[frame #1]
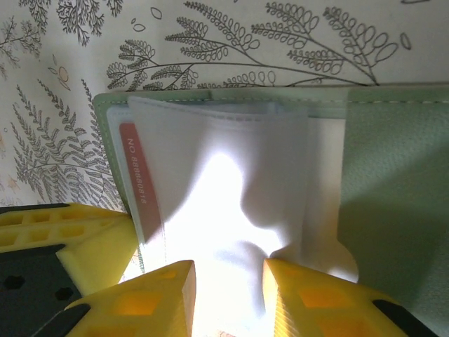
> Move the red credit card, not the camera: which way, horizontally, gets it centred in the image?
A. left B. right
B.
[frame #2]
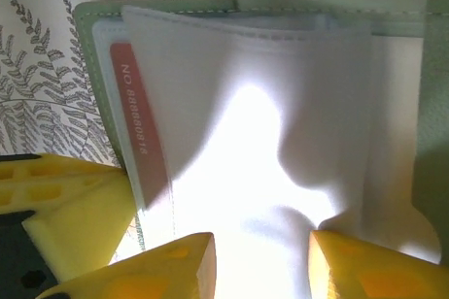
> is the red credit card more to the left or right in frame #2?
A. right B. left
B.
